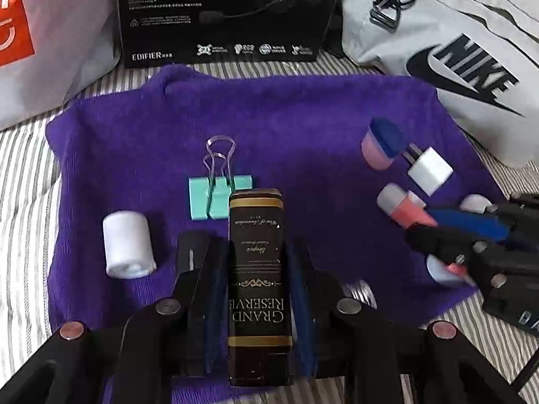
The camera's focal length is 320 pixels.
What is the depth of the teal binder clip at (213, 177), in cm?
20.6
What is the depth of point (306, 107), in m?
0.27
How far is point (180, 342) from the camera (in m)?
0.07
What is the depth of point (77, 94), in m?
0.26
